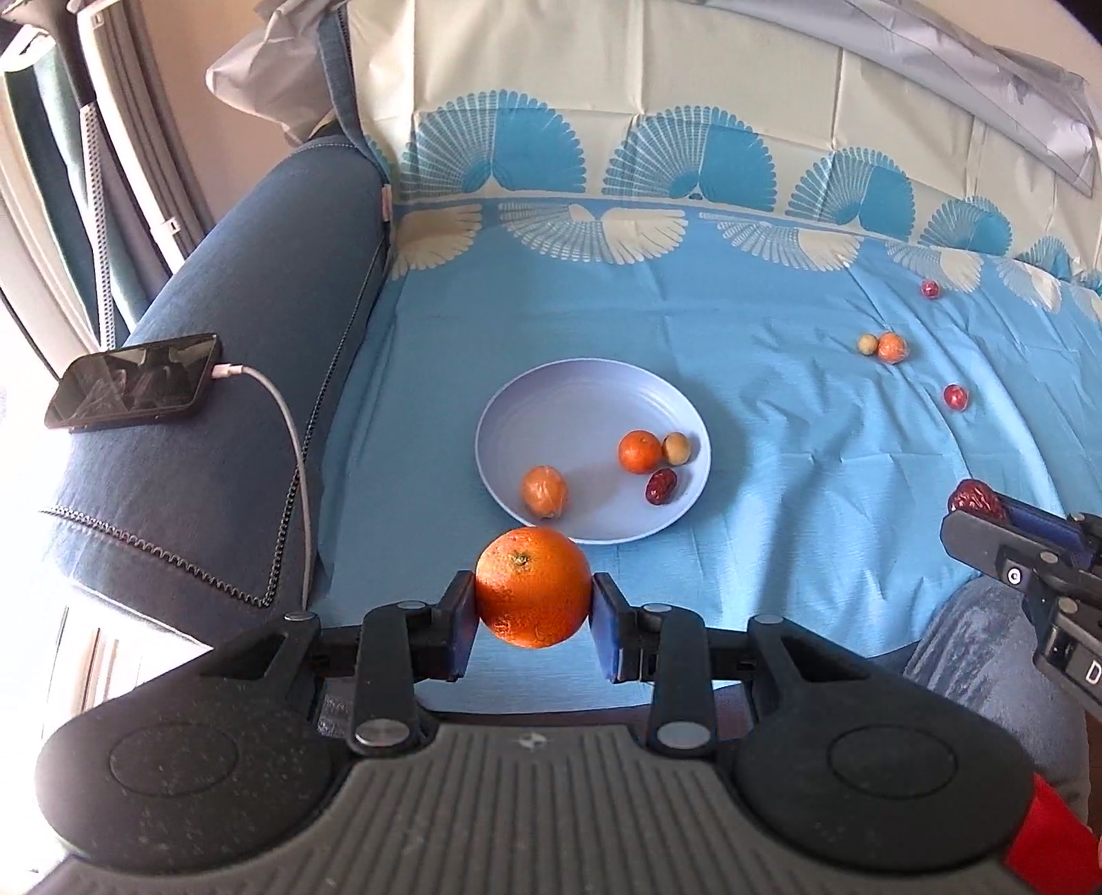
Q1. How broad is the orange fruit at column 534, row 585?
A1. 3.2 centimeters.

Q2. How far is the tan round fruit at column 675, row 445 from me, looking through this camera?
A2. 41.8 centimeters.

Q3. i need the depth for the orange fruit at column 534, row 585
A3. 13.4 centimeters.

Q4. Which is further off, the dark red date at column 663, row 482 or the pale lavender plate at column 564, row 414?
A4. The pale lavender plate.

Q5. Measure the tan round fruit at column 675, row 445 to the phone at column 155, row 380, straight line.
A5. 41.0 centimeters.

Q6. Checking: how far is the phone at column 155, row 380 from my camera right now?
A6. 28.6 centimeters.

